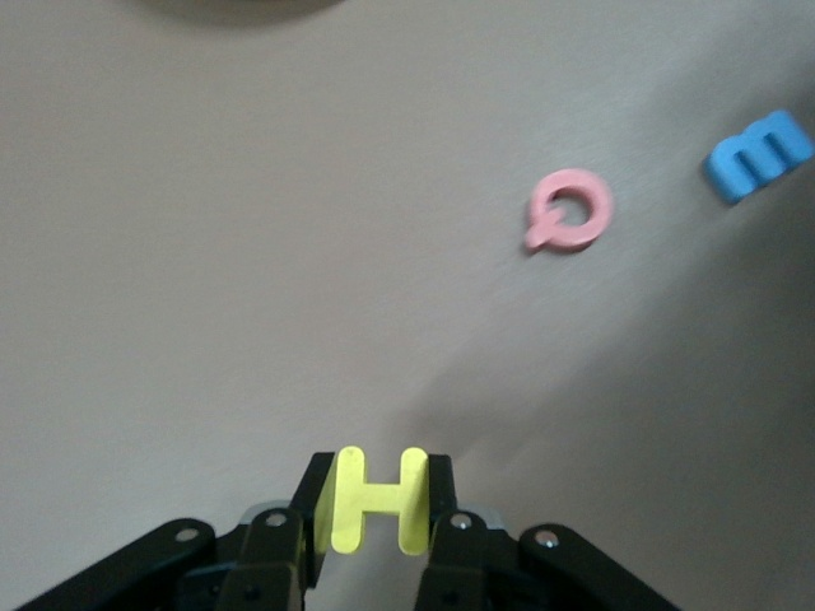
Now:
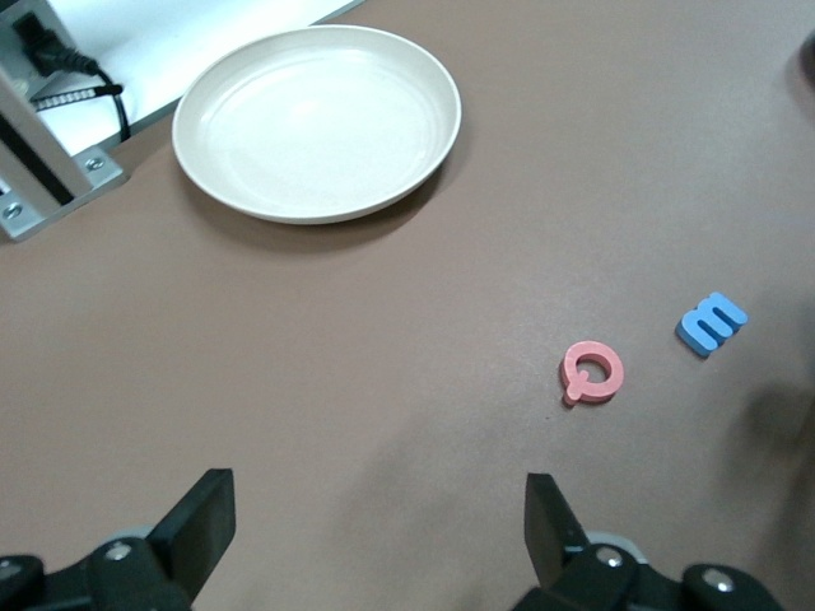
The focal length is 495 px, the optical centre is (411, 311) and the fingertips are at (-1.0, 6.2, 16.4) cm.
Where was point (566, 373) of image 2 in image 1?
[532, 211]
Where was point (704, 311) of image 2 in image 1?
[752, 138]
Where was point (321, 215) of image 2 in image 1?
out of view
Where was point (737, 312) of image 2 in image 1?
[801, 142]
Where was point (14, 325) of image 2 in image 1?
out of view
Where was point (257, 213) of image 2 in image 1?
out of view
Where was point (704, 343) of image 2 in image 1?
[737, 183]
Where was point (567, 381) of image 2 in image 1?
[532, 221]
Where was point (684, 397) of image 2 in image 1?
[685, 255]
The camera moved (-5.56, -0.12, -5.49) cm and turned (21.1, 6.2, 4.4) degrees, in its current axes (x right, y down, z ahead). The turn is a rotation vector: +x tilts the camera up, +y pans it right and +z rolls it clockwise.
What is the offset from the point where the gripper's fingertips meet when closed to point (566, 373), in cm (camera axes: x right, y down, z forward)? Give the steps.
In image 1: (532, 211)
Lens distortion: small
Without the rotation = (532, 211) rotated by (-21.1, -6.2, -4.4) degrees = (474, 389)
Disparity in x = 474 - 566 = -92 px
Pixels from centre = 474 - 411 = 63 px
Depth = (focal length × move right - pixels from centre × move ahead) / disparity = (495 × (-5.56) - 63 × (-5.49)) / (-92) = (-2752.2 - (-345.87)) / (-92) = -2406.33 / (-92) = 26.2 cm
Right of the camera = (x - centre x) × depth / focal length = (566 - 411) × 26.2 / 495 = 8.2 cm
Down from the camera = (y - centre y) × depth / focal length = (373 - 311) × 26.2 / 495 = 3.3 cm
From the fingertips = (right, down, depth) - fingertips = (8.2, 3.3, 26.2) - (-1.0, 6.2, 16.4) = (9.2, -2.9, 9.8) cm
Is that point where the fingertips would close? no
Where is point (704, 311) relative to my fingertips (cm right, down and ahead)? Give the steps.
In image 1: (752, 138)
Lens distortion: small
Without the rotation = (752, 138) rotated by (-21.1, -6.2, -4.4) degrees = (655, 311)
Disparity in x = 655 - 704 = -49 px
Pixels from centre = 655 - 411 = 244 px
Depth = (focal length × move right - pixels from centre × move ahead) / disparity = (495 × (-5.56) - 244 × (-5.49)) / (-49) = (-2752.2 - (-1339.56)) / (-49) = -1412.64 / (-49) = 28.8 cm
Right of the camera ≈ 17.2 cm
Down from the camera ≈ 0.0 cm
From the fingertips = (right, down, depth) - fingertips = (17.2, 0.0, 28.8) - (-1.0, 6.2, 16.4) = (18.2, -6.2, 12.4) cm
Is that point where the fingertips would close? no
